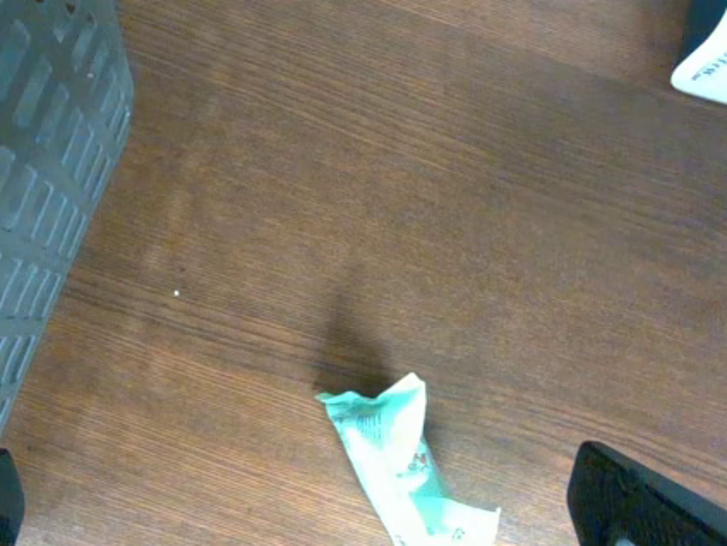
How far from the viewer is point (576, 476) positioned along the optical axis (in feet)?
0.32

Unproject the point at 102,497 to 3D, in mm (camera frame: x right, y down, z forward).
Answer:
(-162, 139, 326)

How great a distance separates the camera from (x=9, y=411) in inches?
12.45

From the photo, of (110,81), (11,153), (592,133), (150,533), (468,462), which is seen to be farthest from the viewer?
(592,133)

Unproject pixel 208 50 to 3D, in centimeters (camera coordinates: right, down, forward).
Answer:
(-10.9, -15.6, 38.2)

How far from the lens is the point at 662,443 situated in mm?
392

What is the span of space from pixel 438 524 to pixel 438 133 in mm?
253

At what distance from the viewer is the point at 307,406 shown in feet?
1.17

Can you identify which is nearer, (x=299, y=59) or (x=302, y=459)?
(x=302, y=459)

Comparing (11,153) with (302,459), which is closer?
(11,153)

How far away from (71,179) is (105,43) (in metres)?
0.07

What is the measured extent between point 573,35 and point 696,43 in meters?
0.08

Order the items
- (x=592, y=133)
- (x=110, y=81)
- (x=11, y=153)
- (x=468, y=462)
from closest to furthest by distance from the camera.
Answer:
1. (x=11, y=153)
2. (x=110, y=81)
3. (x=468, y=462)
4. (x=592, y=133)

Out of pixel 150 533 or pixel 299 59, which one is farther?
pixel 299 59

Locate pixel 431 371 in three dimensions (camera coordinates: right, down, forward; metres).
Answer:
(0.043, 0.065, 0.373)

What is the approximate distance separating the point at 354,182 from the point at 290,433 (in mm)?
172

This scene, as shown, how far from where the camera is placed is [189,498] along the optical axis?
33.5 centimetres

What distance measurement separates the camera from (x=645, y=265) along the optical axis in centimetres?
41.0

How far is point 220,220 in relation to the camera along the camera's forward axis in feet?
1.20

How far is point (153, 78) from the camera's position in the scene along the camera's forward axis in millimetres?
372

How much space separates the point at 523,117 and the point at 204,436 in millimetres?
310

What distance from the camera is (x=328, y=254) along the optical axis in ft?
1.23

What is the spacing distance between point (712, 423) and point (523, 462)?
0.14 metres
